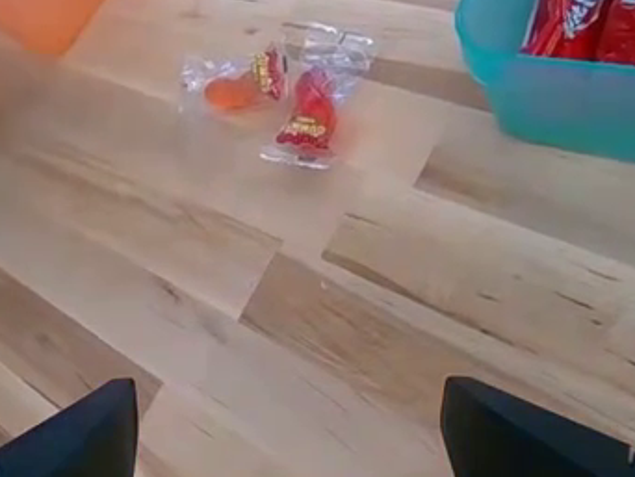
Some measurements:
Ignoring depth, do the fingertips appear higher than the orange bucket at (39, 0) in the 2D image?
No.

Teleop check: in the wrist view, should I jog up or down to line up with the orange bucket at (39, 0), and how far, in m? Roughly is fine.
0.10 metres up in the tool frame.

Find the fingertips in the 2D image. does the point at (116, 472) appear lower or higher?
In the 2D image, the point at (116, 472) appears lower than the fingertips.

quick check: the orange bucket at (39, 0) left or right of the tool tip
I'd say left.

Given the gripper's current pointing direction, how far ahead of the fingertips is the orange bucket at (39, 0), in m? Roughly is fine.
Estimated 0.37 metres.

